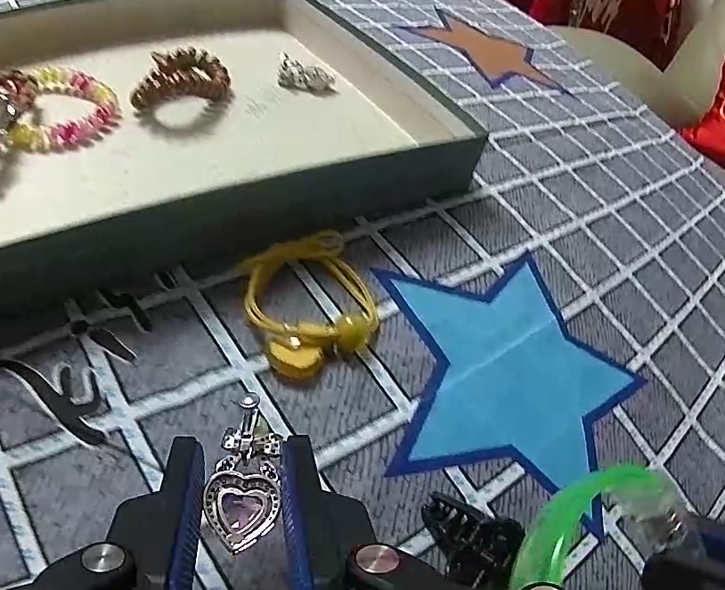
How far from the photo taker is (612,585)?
16.4cm

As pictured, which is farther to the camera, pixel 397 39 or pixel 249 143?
pixel 397 39

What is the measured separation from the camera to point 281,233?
0.719ft

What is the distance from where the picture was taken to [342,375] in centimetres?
18.9

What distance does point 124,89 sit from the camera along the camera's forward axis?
0.262 m

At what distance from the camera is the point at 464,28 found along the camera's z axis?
1.554ft

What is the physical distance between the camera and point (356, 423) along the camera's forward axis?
17.8cm

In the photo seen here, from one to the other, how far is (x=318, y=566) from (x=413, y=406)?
0.372ft

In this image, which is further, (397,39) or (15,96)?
(397,39)

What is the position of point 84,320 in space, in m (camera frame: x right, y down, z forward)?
(-0.094, 0.008, 0.170)

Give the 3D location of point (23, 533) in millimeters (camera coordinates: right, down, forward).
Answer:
(-91, 67, 121)

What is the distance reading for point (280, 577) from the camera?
0.138m

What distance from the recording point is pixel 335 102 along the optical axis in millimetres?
302

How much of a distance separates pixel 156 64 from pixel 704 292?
14.26 inches

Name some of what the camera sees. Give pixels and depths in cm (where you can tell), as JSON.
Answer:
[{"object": "yellow cord bracelet", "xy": [309, 318]}, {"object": "green jewelry tray", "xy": [149, 247], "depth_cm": 18.0}, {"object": "silver heart pendant", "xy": [240, 510], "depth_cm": 13.9}]

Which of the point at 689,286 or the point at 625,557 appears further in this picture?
the point at 689,286

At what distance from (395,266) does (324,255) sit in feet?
0.107

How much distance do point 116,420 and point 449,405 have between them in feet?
0.374
